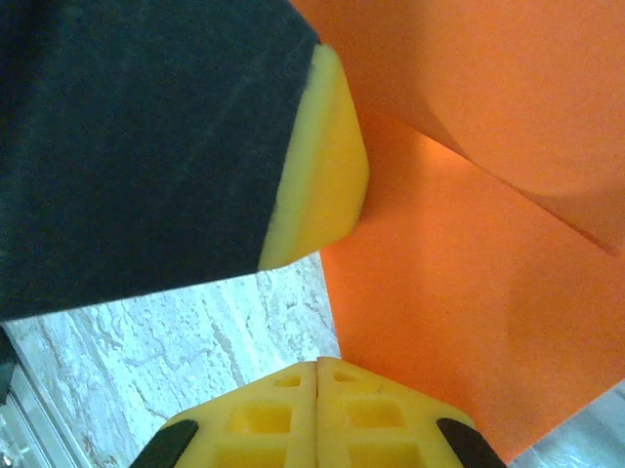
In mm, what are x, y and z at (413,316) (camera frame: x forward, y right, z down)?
(88, 23, 19)

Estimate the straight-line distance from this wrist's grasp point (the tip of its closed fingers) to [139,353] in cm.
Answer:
9.3

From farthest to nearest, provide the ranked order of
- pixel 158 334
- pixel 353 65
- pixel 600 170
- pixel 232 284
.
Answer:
1. pixel 158 334
2. pixel 232 284
3. pixel 353 65
4. pixel 600 170

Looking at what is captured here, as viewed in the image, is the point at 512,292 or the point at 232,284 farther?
the point at 232,284

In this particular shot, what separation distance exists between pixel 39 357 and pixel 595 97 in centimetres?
25.8

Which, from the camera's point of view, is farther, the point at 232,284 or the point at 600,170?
the point at 232,284

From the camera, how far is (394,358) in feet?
0.30

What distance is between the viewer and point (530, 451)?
7.9 centimetres

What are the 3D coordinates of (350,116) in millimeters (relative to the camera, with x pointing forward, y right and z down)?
(67, 6, -21)

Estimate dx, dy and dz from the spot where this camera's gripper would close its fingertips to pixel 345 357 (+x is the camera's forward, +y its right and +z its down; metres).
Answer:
(0.005, 0.007, -0.004)

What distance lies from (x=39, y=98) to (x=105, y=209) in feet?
0.04

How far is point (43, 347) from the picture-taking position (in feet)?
0.66

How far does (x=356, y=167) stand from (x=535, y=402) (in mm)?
59

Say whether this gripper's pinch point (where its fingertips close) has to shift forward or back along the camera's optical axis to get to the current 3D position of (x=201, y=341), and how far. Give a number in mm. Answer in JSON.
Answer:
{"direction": "forward", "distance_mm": 37}

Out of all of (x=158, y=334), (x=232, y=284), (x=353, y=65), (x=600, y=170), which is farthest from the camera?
(x=158, y=334)

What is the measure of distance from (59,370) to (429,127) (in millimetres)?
214

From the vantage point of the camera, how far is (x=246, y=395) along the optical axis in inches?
2.85

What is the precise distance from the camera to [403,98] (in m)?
0.08

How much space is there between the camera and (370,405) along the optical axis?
0.07m

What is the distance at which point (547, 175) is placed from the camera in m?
0.07

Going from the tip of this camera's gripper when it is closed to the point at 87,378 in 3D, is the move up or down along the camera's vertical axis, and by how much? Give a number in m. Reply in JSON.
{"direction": "down", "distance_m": 0.033}

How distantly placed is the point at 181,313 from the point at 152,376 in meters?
0.04

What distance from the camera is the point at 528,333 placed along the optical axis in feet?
0.25

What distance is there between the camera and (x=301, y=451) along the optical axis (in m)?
0.06

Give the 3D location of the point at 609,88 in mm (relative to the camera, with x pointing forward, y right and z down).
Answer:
(64, 50, -25)

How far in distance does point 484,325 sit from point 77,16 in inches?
3.30

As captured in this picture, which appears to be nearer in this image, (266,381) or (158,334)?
(266,381)
